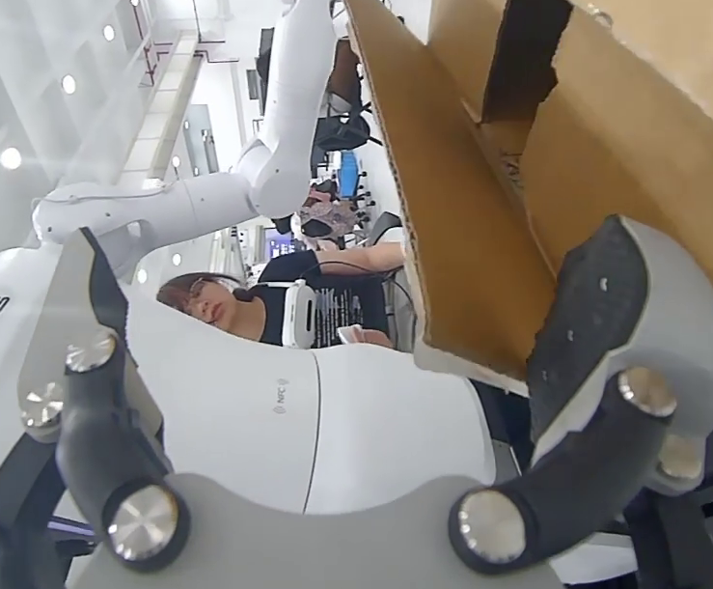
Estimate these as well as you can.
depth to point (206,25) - 236.1 inches
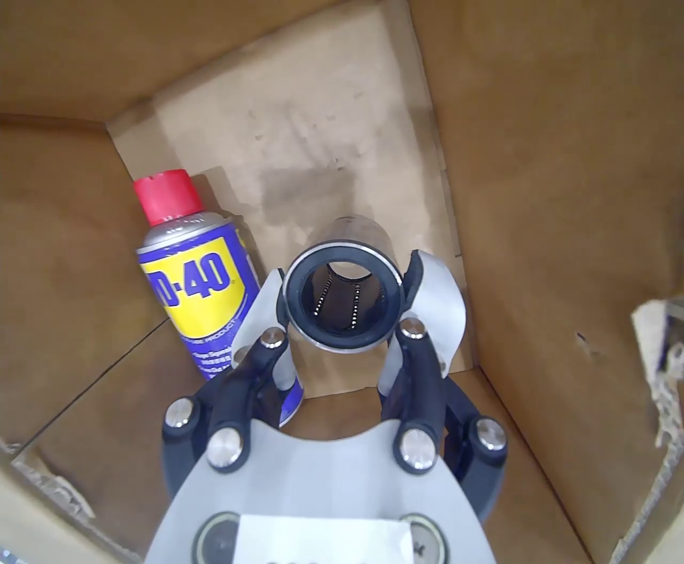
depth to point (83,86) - 4.8 inches
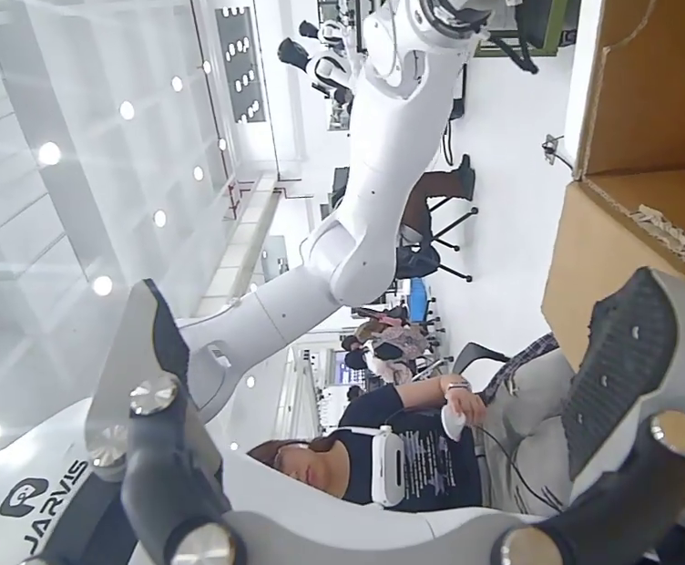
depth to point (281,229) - 247.8 inches
